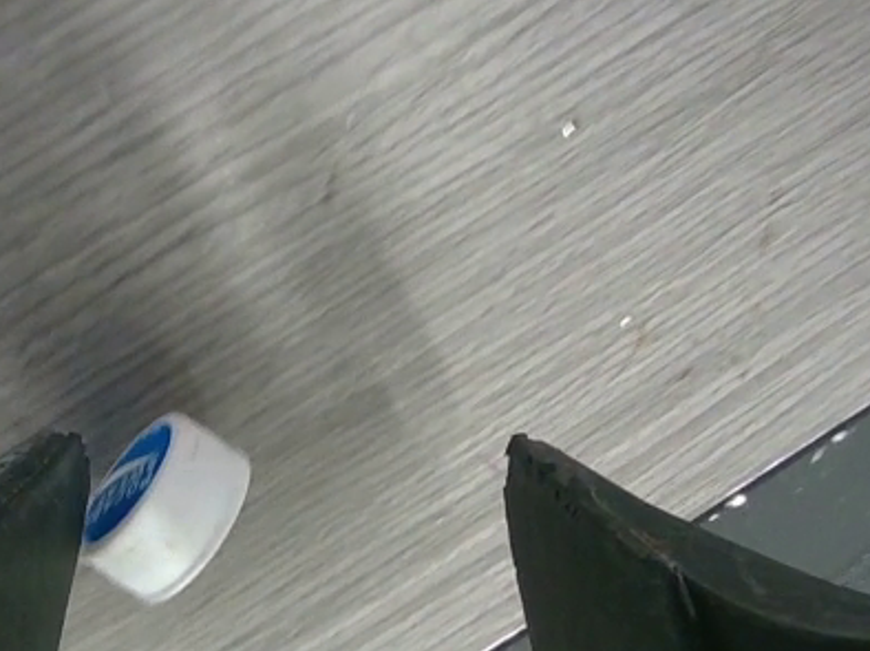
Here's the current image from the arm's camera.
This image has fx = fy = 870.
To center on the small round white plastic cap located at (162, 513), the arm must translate left.
